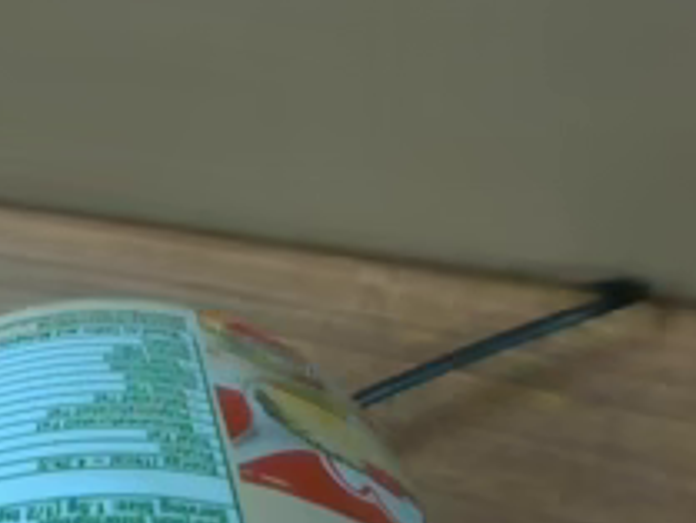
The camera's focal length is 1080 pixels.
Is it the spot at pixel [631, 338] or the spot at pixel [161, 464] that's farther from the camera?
The spot at pixel [631, 338] is the farther one.

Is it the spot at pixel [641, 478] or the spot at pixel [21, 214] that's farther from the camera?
The spot at pixel [21, 214] is the farther one.

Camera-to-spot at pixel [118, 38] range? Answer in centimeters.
About 30.0 cm.

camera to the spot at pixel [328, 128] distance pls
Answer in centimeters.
The depth is 32.1 cm.

